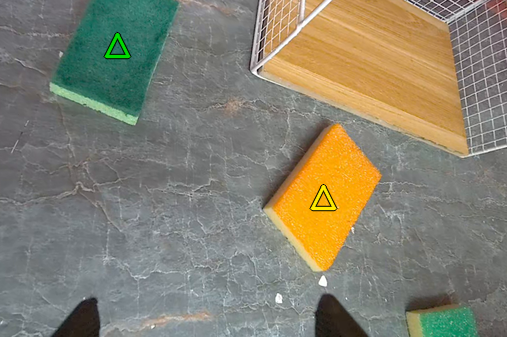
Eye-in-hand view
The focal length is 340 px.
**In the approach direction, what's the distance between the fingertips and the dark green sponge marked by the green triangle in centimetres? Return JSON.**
{"result_cm": 21.1}

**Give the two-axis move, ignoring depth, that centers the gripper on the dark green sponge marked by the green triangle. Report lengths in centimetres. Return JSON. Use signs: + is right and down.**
{"right_cm": -6.9, "down_cm": -1.7}

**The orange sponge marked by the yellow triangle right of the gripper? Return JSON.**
{"result": true}

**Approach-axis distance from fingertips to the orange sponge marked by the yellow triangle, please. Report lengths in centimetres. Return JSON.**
{"result_cm": 18.3}

